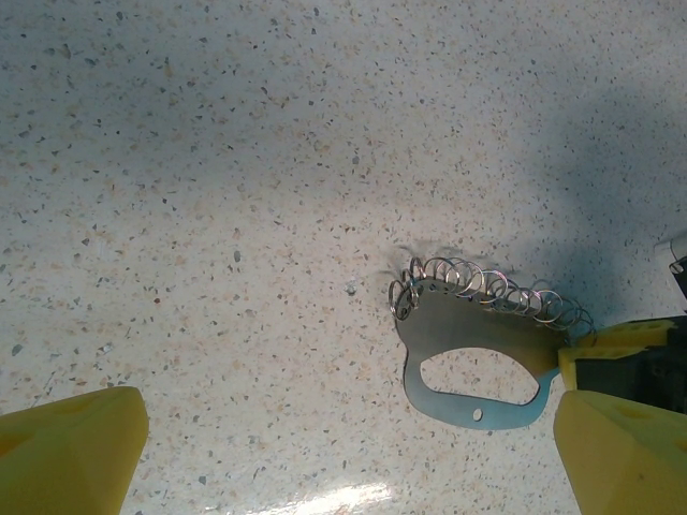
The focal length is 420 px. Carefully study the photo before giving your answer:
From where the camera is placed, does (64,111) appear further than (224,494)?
No

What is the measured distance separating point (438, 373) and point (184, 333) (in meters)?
0.15

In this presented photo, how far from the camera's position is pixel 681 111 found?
38.7cm

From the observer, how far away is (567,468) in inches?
3.56

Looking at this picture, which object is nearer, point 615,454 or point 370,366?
point 615,454

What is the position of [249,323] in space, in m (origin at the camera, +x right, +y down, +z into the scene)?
(-0.046, 0.033, 0.205)

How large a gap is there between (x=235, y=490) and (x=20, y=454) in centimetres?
15.7

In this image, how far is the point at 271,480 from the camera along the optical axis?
0.676 feet

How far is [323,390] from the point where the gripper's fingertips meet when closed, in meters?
0.13

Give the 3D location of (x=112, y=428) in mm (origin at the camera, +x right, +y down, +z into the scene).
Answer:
(-46, 34, 82)

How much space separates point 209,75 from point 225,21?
30 millimetres

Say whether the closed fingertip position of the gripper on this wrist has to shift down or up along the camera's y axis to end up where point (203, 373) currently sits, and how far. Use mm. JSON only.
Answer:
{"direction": "down", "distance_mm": 20}

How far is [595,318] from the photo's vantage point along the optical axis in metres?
0.32

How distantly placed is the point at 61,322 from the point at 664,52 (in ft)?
1.67

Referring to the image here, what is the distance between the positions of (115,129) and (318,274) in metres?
0.12

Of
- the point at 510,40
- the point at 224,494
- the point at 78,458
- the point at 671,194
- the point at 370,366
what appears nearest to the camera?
the point at 78,458

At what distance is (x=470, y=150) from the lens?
272 mm

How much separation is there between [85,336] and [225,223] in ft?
0.25

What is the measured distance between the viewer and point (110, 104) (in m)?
0.18

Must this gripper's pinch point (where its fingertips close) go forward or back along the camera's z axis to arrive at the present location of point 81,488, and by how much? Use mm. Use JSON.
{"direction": "back", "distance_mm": 20}

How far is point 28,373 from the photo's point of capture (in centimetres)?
16.6

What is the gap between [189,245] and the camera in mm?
195

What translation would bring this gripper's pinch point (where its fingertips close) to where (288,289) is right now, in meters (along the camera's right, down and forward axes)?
(-0.030, -0.018, 0.121)

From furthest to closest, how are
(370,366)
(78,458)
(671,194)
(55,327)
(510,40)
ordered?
(671,194), (510,40), (370,366), (55,327), (78,458)

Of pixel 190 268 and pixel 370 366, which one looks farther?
pixel 370 366

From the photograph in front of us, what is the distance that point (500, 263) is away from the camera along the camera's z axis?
0.28 meters

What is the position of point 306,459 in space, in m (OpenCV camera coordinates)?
(-0.019, 0.105, 0.214)
